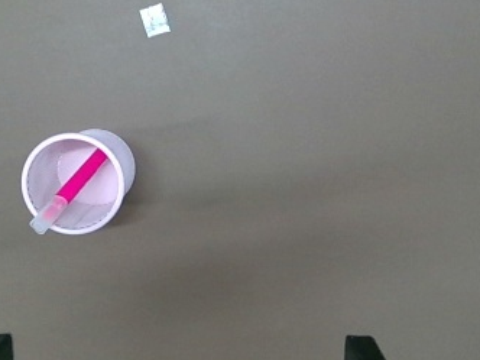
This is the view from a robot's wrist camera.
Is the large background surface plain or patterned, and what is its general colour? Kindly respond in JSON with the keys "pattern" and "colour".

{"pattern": "plain", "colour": "grey-brown"}

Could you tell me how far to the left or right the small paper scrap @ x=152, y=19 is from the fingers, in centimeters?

5.6 cm to the left to line up with the small paper scrap @ x=152, y=19.

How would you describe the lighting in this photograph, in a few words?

Dim and diffuse, with soft shadows.

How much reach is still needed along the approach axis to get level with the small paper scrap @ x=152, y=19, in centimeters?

41.7 cm or so.

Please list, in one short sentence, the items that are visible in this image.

A pale cup holding a pink pen-like object, a small whitish scrap and two dark gripper tips are visible on or above a grey-brown surface.

